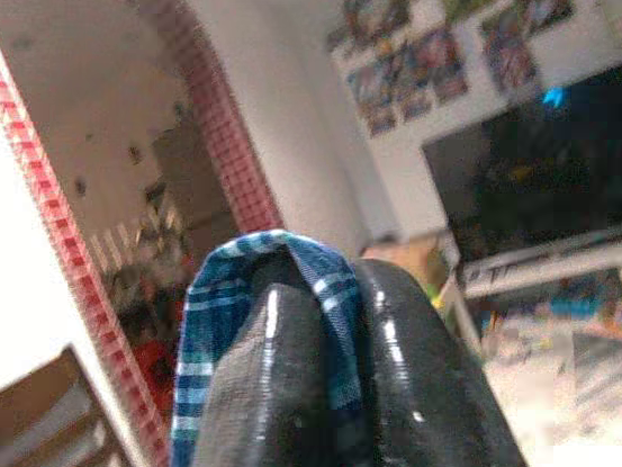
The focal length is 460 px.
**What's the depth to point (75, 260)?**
42.6 in

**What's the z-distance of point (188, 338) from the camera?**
4.4 in

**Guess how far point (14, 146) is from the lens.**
41.5 in

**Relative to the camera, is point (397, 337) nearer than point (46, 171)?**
yep

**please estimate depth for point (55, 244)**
41.6 in

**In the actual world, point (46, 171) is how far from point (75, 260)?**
9.0 in

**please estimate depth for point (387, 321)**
2.8 in

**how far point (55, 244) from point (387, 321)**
45.6 in

